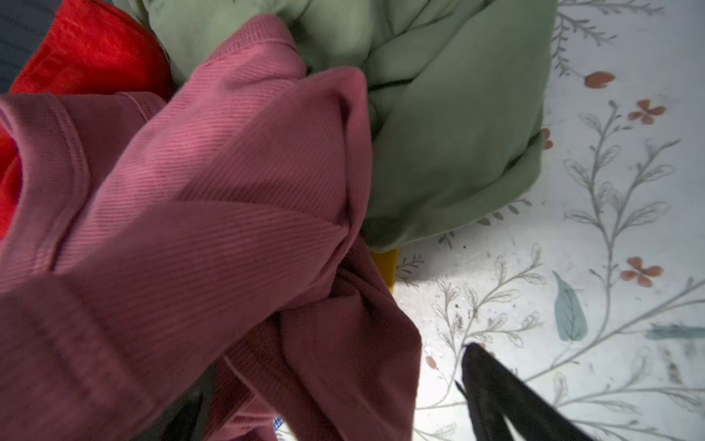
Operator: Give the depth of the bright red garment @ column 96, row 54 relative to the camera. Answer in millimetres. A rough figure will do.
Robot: I'd estimate 137 millimetres.
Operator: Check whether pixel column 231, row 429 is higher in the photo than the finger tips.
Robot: No.
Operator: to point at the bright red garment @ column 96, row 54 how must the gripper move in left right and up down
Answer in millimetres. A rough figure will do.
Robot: Translate 133 millimetres left and 101 millimetres up.
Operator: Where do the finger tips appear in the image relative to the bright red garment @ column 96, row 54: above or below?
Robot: In the image, the finger tips are below the bright red garment @ column 96, row 54.
